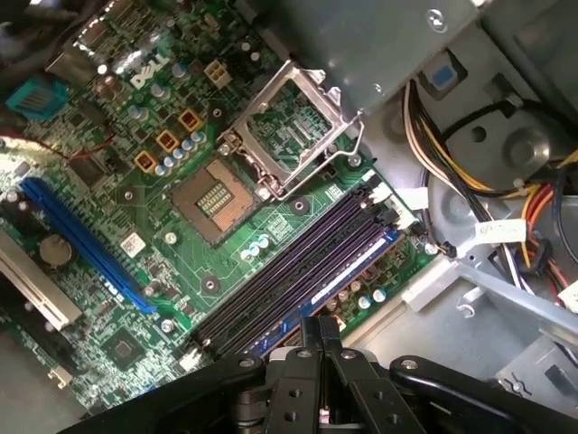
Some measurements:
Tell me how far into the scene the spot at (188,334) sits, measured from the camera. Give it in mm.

228

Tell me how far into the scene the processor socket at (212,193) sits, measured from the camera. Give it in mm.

220

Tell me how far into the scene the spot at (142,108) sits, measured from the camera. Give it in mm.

213

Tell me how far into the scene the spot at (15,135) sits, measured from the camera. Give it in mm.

215

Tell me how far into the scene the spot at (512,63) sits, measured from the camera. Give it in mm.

221

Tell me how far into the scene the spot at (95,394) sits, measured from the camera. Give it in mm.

232

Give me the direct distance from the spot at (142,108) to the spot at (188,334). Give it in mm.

143

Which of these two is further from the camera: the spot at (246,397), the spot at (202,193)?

spot at (202,193)

